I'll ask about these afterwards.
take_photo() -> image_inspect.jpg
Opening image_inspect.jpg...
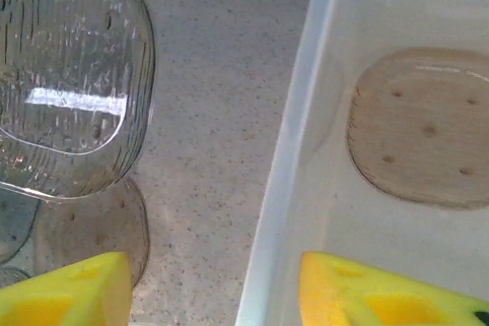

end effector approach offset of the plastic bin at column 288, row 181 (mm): 114
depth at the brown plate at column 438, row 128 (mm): 356
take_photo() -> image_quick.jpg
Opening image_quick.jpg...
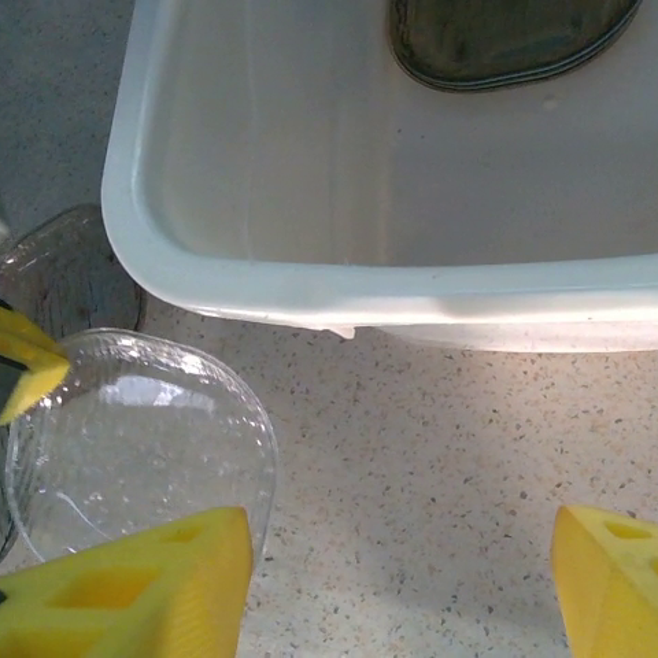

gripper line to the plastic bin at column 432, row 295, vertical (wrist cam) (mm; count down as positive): -30
